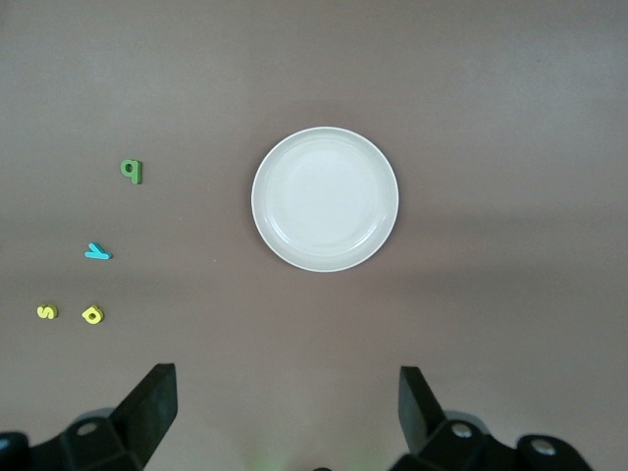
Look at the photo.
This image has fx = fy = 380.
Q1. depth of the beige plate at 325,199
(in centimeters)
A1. I'd estimate 53.1 cm.

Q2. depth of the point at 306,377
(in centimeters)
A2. I'd estimate 60.7 cm.

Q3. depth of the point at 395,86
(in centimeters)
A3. I'd estimate 49.8 cm.

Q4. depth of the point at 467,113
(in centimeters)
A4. I'd estimate 50.5 cm.

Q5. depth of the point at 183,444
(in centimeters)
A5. I'd estimate 64.4 cm.

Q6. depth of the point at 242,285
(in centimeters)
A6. I'd estimate 56.9 cm.

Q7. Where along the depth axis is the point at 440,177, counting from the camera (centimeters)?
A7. That's 52.6 cm.

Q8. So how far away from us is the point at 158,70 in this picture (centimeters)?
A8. Depth: 49.5 cm.

